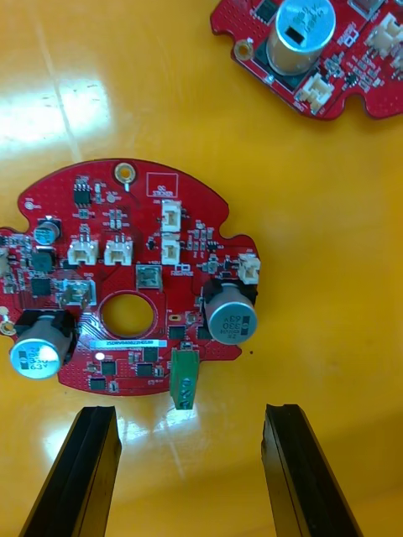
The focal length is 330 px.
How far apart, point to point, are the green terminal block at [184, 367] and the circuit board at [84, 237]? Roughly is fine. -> 0.06 meters
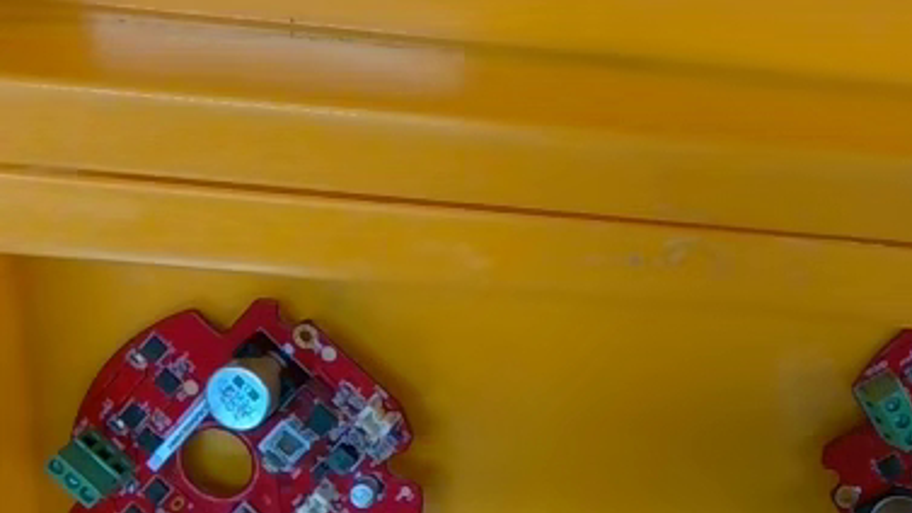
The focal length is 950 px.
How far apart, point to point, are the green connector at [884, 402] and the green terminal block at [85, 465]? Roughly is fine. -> 0.20 meters
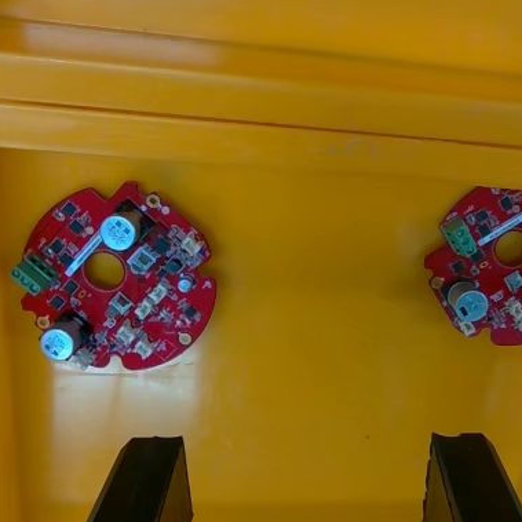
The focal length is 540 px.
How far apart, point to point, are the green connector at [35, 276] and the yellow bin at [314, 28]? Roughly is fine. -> 0.17 meters
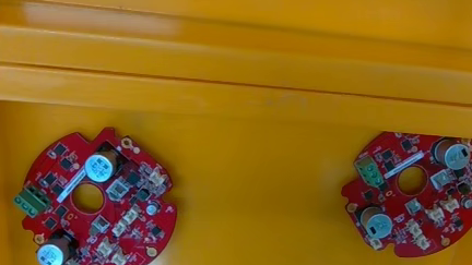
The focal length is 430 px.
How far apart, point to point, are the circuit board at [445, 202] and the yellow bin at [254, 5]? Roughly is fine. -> 0.17 meters
